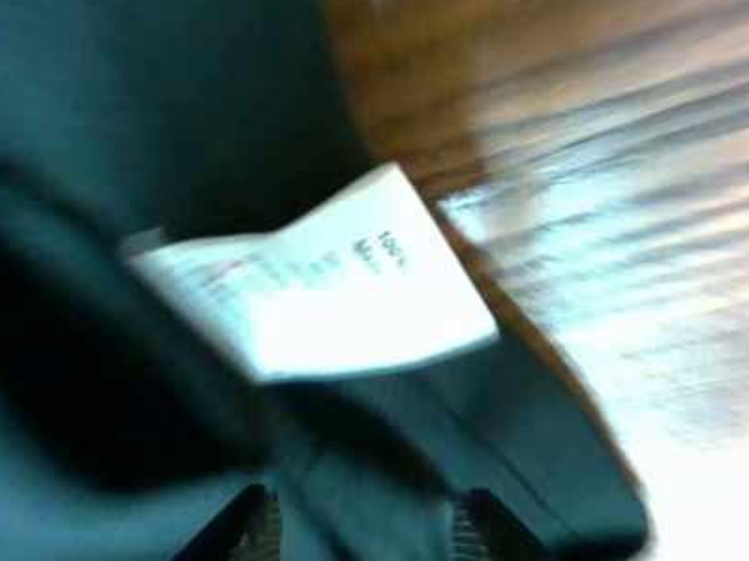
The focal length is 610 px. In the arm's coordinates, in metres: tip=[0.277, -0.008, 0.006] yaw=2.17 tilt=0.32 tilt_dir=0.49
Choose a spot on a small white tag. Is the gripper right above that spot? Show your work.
Small white tag: pixel (335, 297)
Going straight down, the gripper lands at: (366, 452)
Gap right in the image ≈ -0.005 m
Gap up in the image ≈ 0.032 m
Image right, in the arm's axes = (cos(yaw), sin(yaw)) = (cos(2.17), sin(2.17)) = (-0.564, 0.826)
Image up, in the arm's axes = (-sin(yaw), cos(yaw)) = (-0.826, -0.564)
Move = gap right · image right + gap up · image up = -0.005 · (-0.564, 0.826) + 0.032 · (-0.826, -0.564) = (-0.024, -0.022) m
Goal = tip + move = (0.277, -0.008) + (-0.024, -0.022) = (0.253, -0.030) m
Length of the move = √((-0.024)² + (-0.022)²) = 0.033 m
Lined up (within 0.02 m)? 0.033 ≥ 0.02, so no
